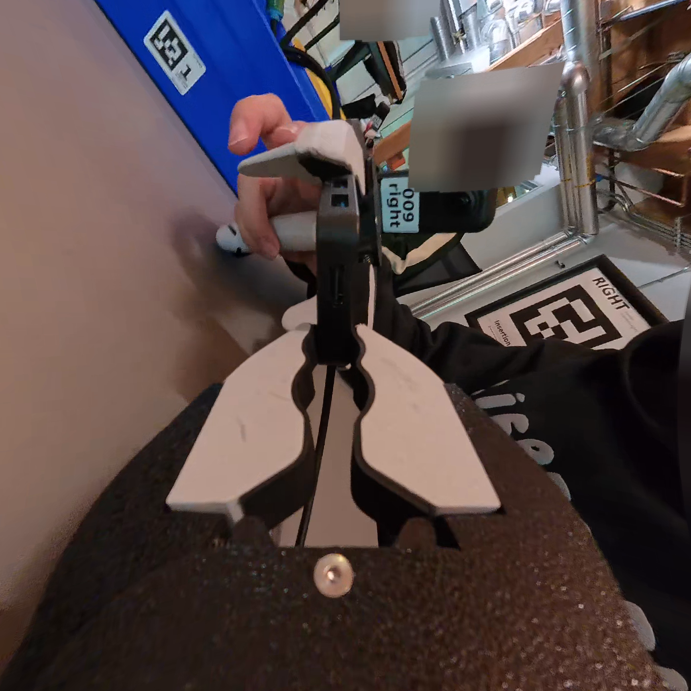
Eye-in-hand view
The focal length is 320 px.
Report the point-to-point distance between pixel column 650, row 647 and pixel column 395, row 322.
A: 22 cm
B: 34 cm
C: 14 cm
B
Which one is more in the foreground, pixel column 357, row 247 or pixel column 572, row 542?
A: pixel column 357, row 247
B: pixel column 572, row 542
B
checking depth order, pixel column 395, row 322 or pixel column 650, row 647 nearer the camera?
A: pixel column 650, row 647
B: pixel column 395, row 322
A
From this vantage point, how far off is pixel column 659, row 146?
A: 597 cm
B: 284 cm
B
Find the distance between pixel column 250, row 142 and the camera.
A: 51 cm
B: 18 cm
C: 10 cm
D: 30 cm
B
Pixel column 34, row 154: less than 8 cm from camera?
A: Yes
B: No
B
